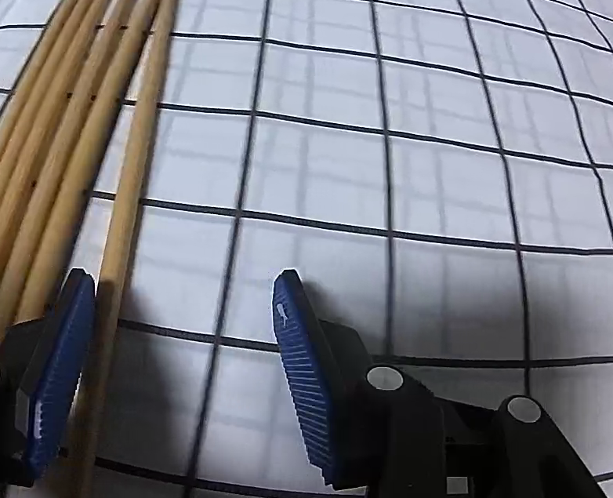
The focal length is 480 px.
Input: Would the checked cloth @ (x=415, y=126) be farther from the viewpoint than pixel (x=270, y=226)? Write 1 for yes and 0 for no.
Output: 1
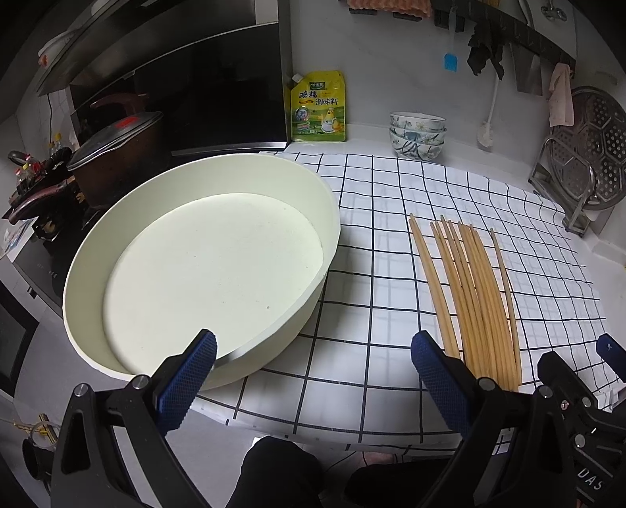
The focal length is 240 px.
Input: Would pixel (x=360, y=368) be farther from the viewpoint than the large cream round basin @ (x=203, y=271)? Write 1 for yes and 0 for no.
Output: 0
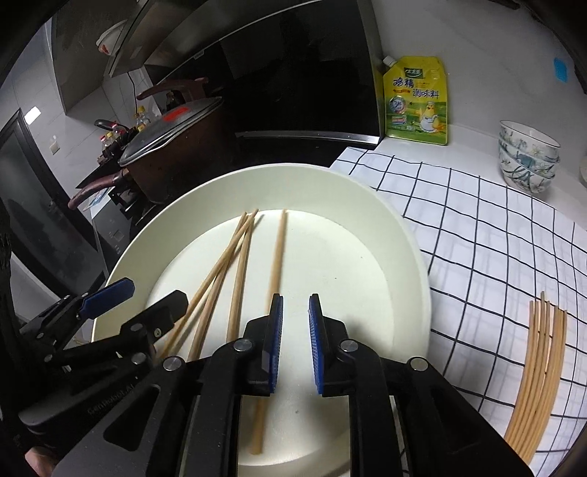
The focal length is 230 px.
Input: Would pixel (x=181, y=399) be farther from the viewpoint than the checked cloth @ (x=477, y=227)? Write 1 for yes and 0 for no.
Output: 0
